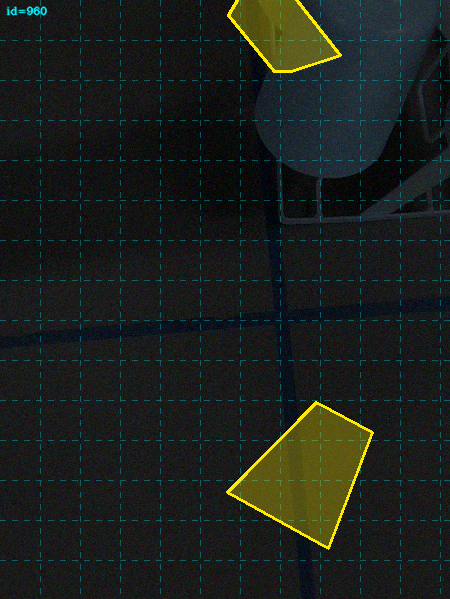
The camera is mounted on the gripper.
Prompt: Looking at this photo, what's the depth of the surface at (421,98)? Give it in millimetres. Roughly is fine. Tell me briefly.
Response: 357 mm, roughly.

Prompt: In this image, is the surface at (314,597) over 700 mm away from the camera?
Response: no

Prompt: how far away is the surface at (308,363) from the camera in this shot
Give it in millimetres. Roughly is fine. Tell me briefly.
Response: Looks like 353 mm.

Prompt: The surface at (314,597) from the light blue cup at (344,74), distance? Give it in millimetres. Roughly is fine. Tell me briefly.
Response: About 335 mm apart.

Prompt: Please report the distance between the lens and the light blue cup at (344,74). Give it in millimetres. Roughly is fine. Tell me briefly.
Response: It's roughly 210 mm from the lens.

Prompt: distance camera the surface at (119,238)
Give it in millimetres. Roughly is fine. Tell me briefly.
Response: Maybe 357 mm.

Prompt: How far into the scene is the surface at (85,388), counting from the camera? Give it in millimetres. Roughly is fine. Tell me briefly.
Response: The depth is 353 mm.

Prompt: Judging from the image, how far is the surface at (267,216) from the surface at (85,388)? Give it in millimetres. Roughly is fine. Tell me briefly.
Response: I'd say 180 mm.

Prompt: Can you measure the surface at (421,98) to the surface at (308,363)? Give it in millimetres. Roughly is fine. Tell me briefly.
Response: Straight line: 206 mm.

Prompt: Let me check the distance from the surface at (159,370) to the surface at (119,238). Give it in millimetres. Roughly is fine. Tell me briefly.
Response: Straight line: 100 mm.

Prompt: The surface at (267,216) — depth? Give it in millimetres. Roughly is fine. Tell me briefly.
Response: Around 356 mm.

